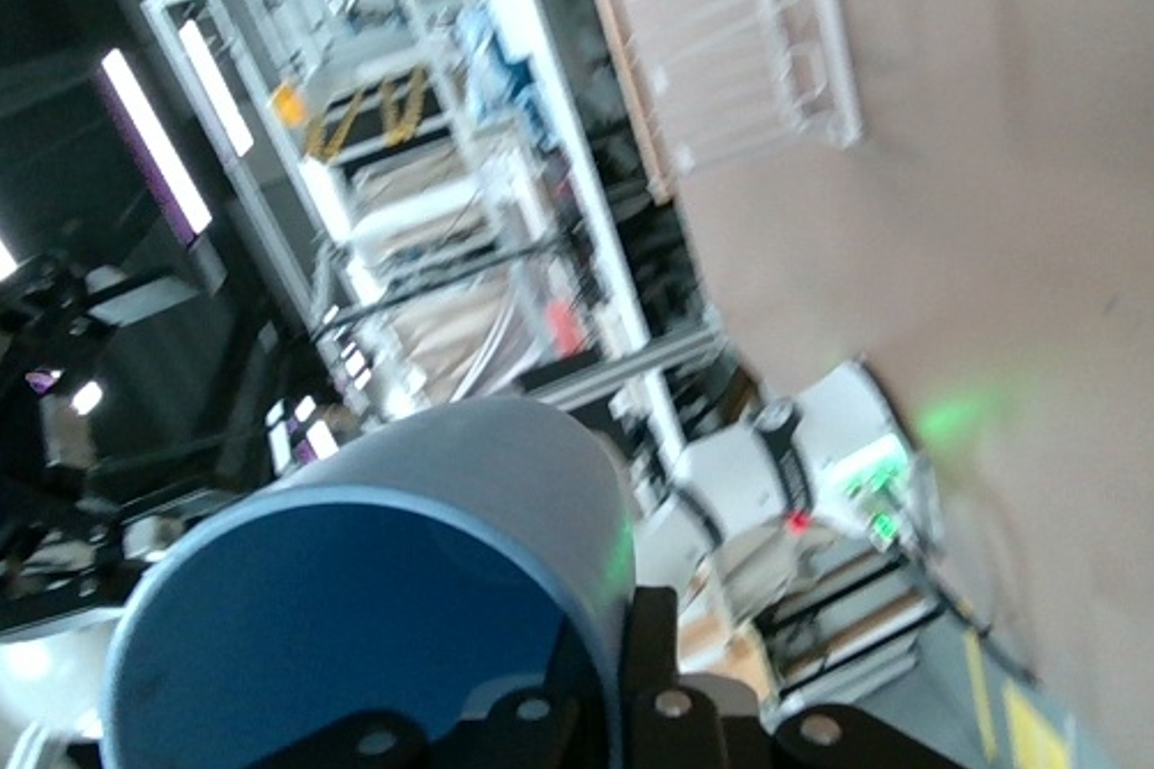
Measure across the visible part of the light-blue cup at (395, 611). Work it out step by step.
True size ≈ 7.8 cm
Endpoints: (131, 605), (623, 617)
Size in the image = sqrt((623 - 131)^2 + (617 - 605)^2) = 492 px
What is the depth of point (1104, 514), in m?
0.677
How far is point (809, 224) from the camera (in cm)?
105.2
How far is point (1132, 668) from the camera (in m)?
0.727
